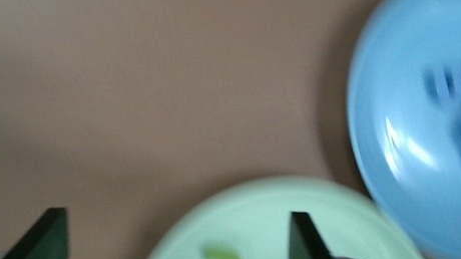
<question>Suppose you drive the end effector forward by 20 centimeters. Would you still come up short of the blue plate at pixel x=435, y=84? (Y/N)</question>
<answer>N.</answer>
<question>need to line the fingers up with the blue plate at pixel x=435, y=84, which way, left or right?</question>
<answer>Right.</answer>
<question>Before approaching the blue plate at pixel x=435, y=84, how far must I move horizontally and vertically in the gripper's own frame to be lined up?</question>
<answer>Right: 17.8 centimeters / up: 5.1 centimeters.</answer>
